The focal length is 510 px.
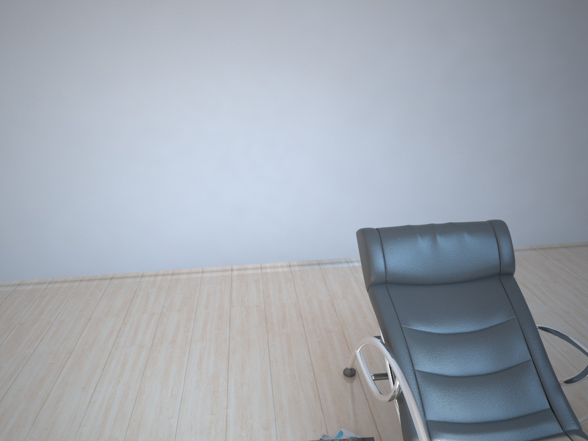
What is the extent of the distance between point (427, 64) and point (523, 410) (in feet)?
8.92

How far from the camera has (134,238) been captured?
416 centimetres

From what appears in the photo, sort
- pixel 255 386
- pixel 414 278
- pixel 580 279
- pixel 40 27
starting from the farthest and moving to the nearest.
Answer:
pixel 580 279
pixel 40 27
pixel 255 386
pixel 414 278

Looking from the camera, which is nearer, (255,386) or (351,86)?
(255,386)

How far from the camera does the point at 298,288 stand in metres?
3.98

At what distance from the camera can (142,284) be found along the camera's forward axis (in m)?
4.13

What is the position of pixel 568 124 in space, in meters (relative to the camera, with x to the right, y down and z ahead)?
(2.27, -0.79, 4.21)

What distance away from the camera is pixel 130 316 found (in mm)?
3650

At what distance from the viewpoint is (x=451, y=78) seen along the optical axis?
13.1 ft

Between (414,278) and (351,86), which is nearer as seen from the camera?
(414,278)

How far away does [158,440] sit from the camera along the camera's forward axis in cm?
250

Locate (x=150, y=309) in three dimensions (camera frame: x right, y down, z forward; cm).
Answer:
(-105, 66, 374)

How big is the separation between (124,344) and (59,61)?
2.07 metres

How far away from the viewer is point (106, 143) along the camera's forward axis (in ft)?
12.8

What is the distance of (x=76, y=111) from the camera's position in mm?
3793

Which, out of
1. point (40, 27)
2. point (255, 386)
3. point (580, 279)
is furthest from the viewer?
point (580, 279)

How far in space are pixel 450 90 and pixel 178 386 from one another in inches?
116

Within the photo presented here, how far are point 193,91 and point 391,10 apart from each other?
5.21 feet

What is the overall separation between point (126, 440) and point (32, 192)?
90.2 inches

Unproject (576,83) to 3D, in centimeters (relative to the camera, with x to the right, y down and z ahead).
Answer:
(227, -110, 410)

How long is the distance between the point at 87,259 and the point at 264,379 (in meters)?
2.07

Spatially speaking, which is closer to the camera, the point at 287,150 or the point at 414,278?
the point at 414,278

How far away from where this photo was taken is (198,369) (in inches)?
120
